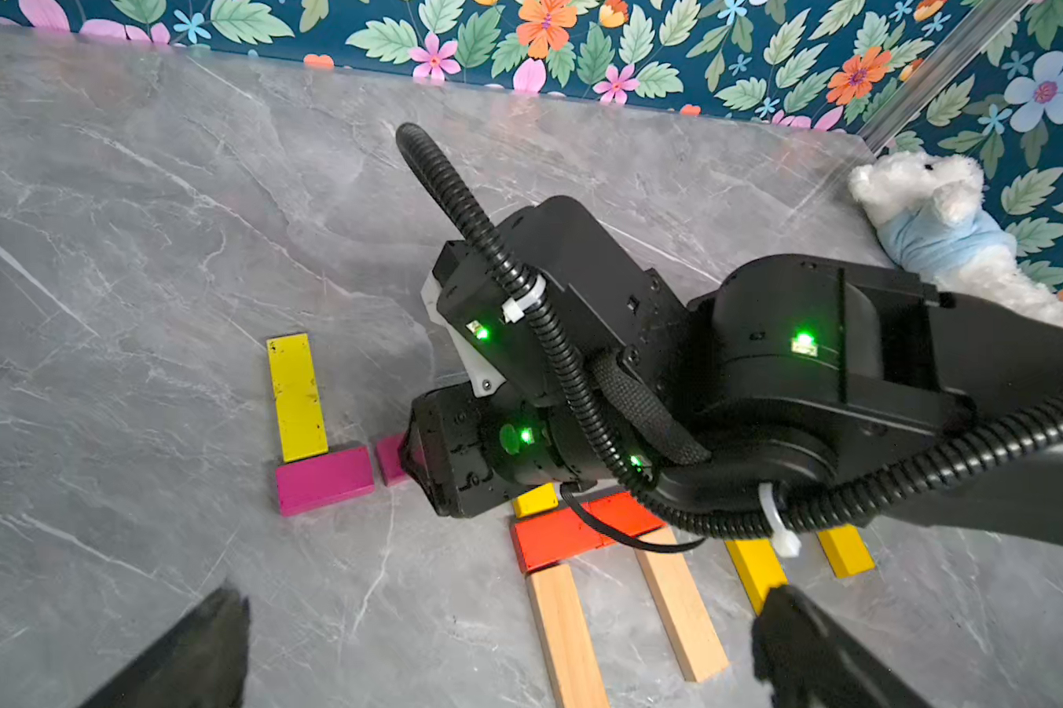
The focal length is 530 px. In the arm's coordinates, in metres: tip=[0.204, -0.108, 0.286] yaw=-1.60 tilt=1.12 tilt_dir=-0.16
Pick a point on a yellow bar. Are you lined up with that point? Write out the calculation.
Yellow bar: pixel (297, 397)
Where the gripper would land if lowered straight down: (390, 691)
Offset right in the image ≈ -0.089 m
Offset up in the image ≈ 0.159 m
Image right, in the arm's axes = (cos(yaw), sin(yaw)) = (cos(-1.60), sin(-1.60)) = (-0.029, -1.000)
Image up, in the arm's axes = (-sin(yaw), cos(yaw)) = (1.000, -0.029)
Move = offset right · image right + offset up · image up = -0.089 · (-0.029, -1.000) + 0.159 · (1.000, -0.029) = (0.162, 0.084) m
Target = tip + move = (0.204, -0.108) + (0.162, 0.084) = (0.366, -0.024) m
Length of the move = √(0.162² + 0.084²) = 0.182 m
Lined up (within 0.02 m)? 0.182 ≥ 0.02, so no
